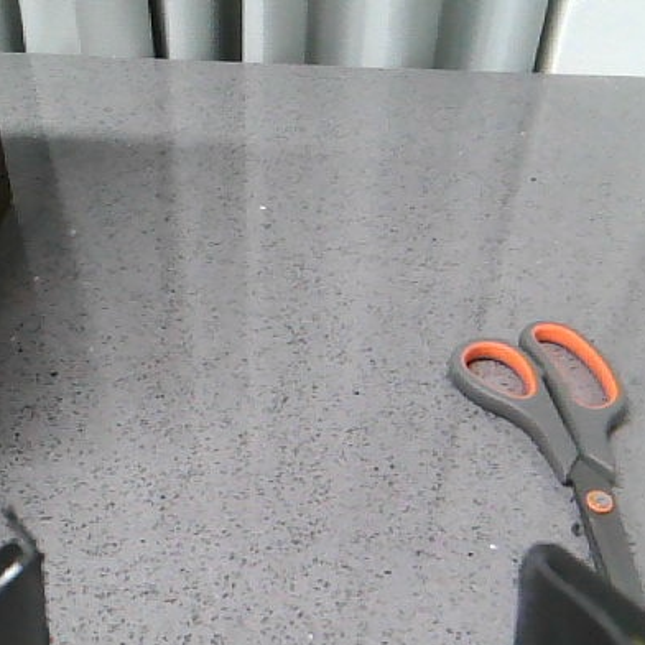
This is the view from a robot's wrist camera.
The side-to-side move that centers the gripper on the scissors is 12.9 centimetres right.
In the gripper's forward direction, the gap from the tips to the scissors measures 23.5 centimetres.
